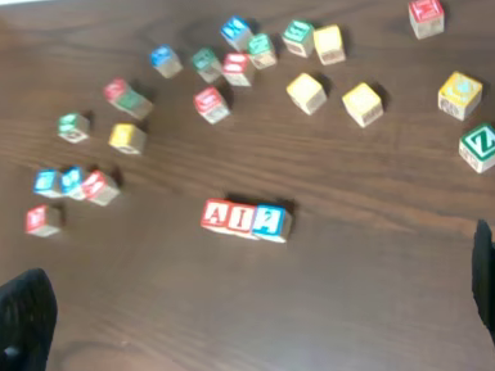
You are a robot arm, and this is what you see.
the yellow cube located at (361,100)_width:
33 millimetres
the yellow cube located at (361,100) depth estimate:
444 millimetres
